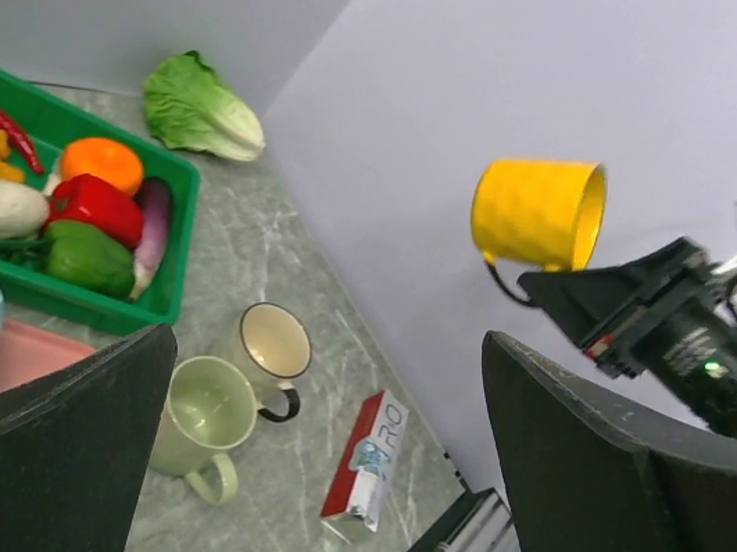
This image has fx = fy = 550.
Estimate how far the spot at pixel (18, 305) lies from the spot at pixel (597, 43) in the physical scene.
68.1 centimetres
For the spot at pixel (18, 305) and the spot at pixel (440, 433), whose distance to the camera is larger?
the spot at pixel (440, 433)
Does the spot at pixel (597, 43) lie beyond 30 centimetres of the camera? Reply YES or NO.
YES
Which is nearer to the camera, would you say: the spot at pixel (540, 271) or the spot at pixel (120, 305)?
the spot at pixel (540, 271)
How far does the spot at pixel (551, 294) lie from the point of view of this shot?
40.6 centimetres
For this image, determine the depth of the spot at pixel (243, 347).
53.3 centimetres
